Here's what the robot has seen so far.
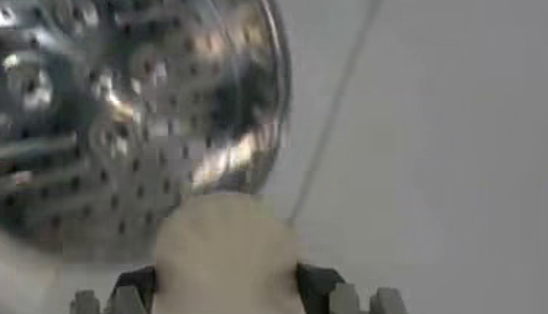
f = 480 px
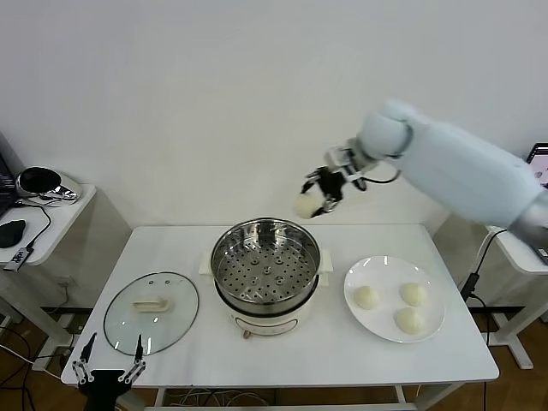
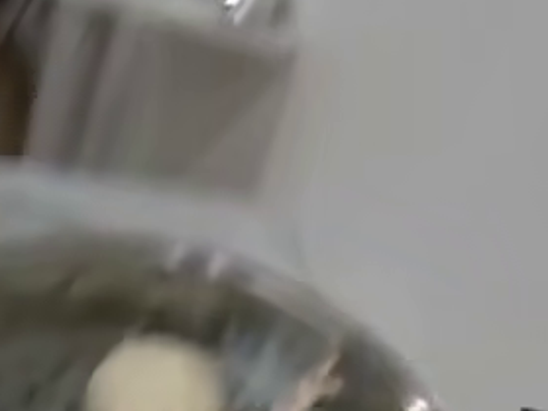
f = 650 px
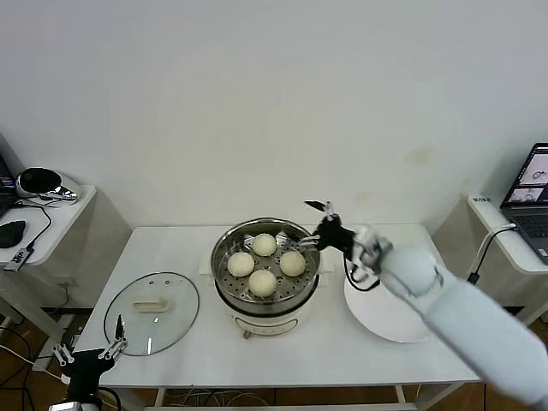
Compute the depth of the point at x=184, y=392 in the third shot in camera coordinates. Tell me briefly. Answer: Around 345 millimeters.
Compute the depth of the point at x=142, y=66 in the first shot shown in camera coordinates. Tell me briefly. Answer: Roughly 407 millimeters.
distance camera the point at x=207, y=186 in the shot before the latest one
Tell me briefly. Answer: Estimated at 1081 millimeters.
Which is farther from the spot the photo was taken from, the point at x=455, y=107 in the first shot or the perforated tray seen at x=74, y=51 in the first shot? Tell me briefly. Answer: It would be the point at x=455, y=107 in the first shot.
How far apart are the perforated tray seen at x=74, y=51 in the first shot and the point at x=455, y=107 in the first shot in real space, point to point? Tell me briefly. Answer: Straight line: 423 millimeters.
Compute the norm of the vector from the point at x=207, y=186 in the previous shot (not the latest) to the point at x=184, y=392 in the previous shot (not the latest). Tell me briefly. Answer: They're about 749 millimeters apart.
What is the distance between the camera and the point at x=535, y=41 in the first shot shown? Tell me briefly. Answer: Close to 553 millimeters.
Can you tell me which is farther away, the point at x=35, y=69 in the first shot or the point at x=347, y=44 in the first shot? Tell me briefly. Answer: The point at x=347, y=44 in the first shot is more distant.
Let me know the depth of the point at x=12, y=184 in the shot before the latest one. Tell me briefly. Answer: Around 781 millimeters.
